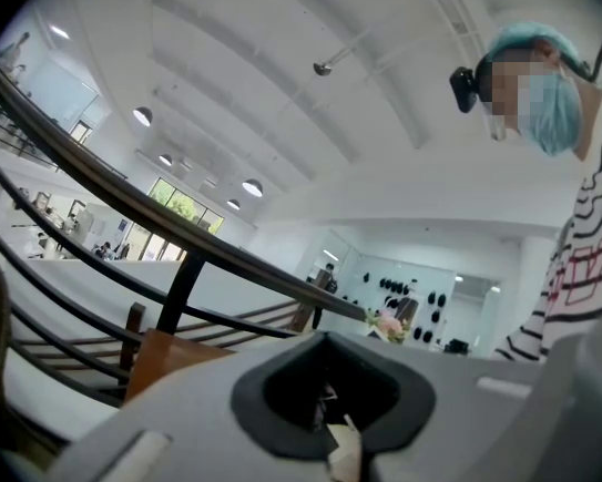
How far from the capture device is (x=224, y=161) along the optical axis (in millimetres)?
5788

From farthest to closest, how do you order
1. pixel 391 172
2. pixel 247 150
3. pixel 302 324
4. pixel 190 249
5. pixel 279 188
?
pixel 279 188
pixel 247 150
pixel 391 172
pixel 302 324
pixel 190 249

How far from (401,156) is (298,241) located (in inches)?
130.12

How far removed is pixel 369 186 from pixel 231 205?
559.3 cm

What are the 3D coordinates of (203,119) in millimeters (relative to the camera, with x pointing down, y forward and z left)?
(-3929, 4473, 3194)

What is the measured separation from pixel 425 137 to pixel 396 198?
161.8 cm

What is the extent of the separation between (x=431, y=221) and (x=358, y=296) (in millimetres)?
3547

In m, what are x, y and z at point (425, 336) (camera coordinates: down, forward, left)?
(2.298, 3.022, -2.968)

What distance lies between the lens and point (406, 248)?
436.0 cm

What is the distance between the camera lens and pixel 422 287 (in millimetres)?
3668

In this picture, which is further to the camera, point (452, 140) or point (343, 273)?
point (343, 273)

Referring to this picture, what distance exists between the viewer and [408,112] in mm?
2371

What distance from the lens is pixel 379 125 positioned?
297.4cm

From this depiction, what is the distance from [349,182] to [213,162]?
207.65 inches

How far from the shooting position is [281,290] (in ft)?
2.21

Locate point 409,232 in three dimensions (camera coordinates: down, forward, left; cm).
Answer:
(-30.6, 435.6, -319.6)

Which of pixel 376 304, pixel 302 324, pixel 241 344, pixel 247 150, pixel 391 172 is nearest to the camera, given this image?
pixel 241 344

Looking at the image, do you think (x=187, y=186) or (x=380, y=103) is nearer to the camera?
(x=380, y=103)

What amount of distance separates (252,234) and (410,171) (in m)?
5.97

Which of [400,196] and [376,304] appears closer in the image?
[400,196]

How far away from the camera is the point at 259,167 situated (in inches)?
223.94

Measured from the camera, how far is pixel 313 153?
14.845ft

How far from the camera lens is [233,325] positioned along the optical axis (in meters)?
0.66
